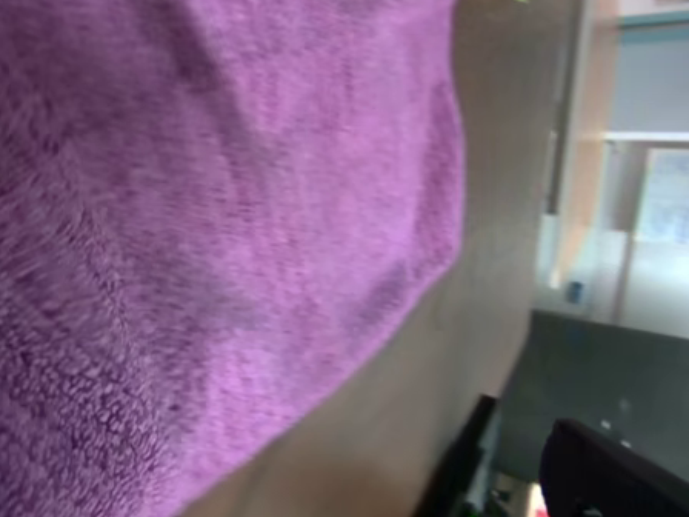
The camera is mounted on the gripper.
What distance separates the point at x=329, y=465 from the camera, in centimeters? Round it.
The camera is separated from the point at x=329, y=465 by 24cm.
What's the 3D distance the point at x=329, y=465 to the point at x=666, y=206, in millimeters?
The direct distance between the point at x=329, y=465 and the point at x=666, y=206 works out to 3783mm.
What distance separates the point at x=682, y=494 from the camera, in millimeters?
The z-distance from the camera to the point at x=682, y=494 is 67mm.
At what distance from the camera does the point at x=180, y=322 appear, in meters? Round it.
The camera is separated from the point at x=180, y=322 by 0.13m.
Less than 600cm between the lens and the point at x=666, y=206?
Yep.
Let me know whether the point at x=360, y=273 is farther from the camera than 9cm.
Yep.
